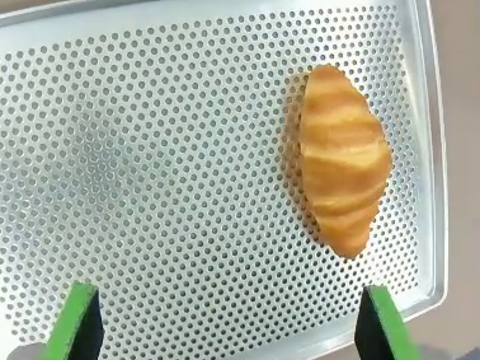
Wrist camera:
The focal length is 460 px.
Question: If each had a box made to fit it snugly and you swapped their boxes, which would not fit in its new box, the croissant or the dull perforated metal tray at pixel (x=102, y=138)?
Answer: The dull perforated metal tray

Question: To drag the croissant away from the centre of the photo, which way should it be pulled, right or left?
Answer: Right

Question: To centre the croissant in a zoomed-in view, which direction should the image itself be dragged, right or left?
Answer: Left

Question: Which of the dull perforated metal tray at pixel (x=102, y=138) or the croissant would be the wrong answer to 'which is bigger in real life?'
Answer: The croissant

